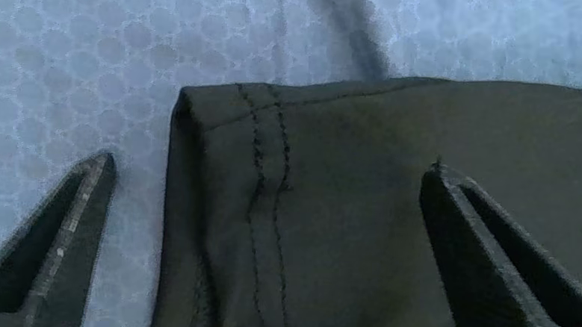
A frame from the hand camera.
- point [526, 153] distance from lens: 114 mm
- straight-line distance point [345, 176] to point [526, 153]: 43 mm
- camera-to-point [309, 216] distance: 98 mm
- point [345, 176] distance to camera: 100 mm
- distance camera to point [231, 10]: 130 mm
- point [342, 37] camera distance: 140 mm
